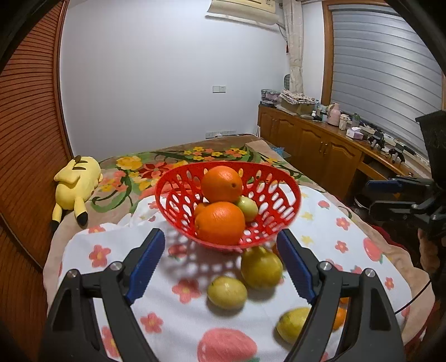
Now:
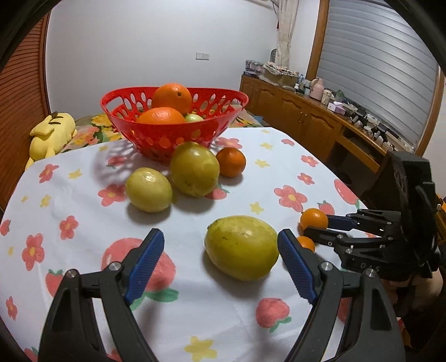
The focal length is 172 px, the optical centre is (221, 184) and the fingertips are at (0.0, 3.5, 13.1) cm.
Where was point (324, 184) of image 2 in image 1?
[355, 248]
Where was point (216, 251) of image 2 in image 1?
[289, 336]
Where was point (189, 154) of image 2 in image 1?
[261, 265]
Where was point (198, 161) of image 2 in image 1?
[270, 270]
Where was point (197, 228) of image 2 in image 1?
[266, 314]
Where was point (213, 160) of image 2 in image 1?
[280, 266]
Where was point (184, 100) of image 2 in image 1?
[238, 191]
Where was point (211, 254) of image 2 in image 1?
[283, 335]
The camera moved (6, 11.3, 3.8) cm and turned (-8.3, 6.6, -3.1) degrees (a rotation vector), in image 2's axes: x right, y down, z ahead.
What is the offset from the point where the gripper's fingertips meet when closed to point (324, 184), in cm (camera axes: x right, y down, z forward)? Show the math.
Match in image 1: (355, 248)
Lens distortion: too large to triangulate
Estimated depth ≈ 28.7 cm
Right of the camera ≈ 19.6 cm
Down from the camera ≈ 0.0 cm
Offset = (right, down, depth) - fingertips = (19.6, 0.0, 28.7) - (0.0, 3.5, 13.1) = (19.6, -3.5, 15.6) cm
Would the fingertips close on that exact spot? no
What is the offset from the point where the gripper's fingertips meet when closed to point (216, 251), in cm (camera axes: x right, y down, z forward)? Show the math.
Match in image 1: (289, 336)
Lens distortion: too large to triangulate
Estimated depth ≈ 13.2 cm
Right of the camera ≈ -0.4 cm
Down from the camera ≈ 5.5 cm
Offset = (right, down, depth) - fingertips = (-0.4, 5.5, 13.2) - (0.0, 3.5, 13.1) = (-0.4, 2.0, 0.1) cm
Would the fingertips close on that exact spot? no
